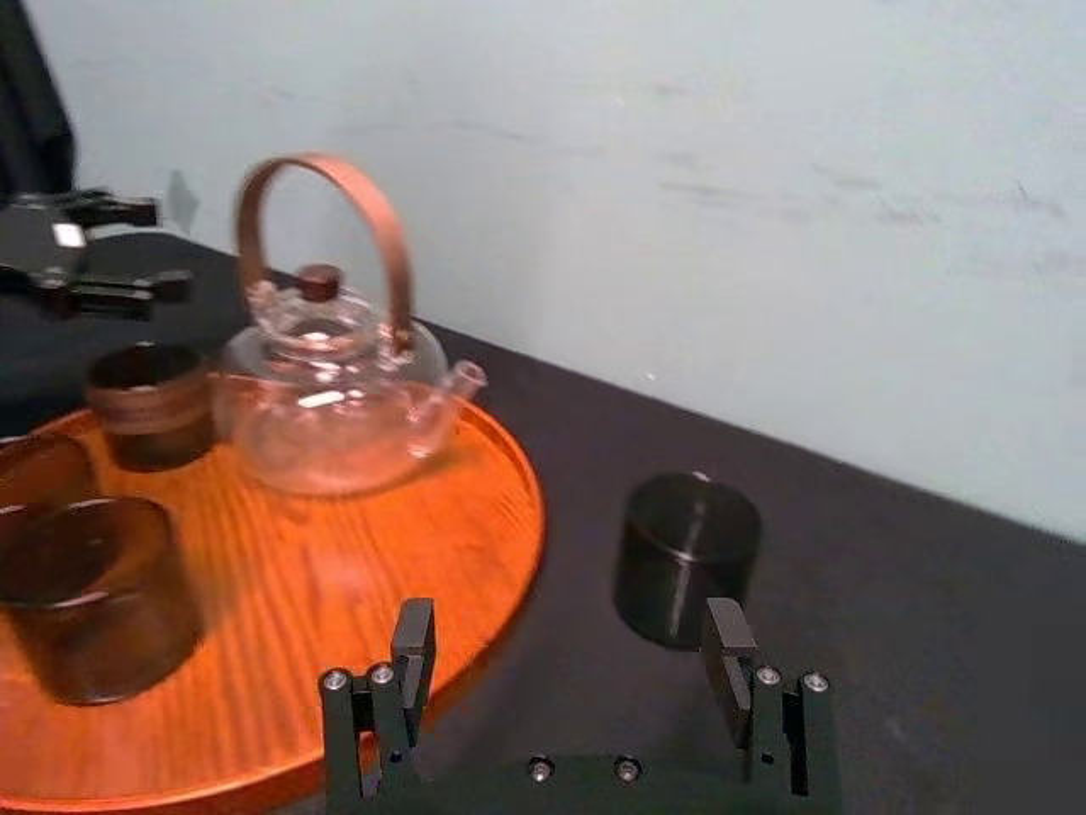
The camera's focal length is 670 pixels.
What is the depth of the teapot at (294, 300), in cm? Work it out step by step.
Physical size ≈ 18.6 cm
Edges: (239, 202), (395, 481)
Apparent size = sqrt((395 - 239)^2 + (481 - 202)^2) = 320 px
Distance from the camera = focal length * physical size / apparent size = 670 * 18.6 / 320 = 38.9 cm
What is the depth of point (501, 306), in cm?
60.4
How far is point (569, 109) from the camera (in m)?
0.49
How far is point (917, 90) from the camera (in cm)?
37.7
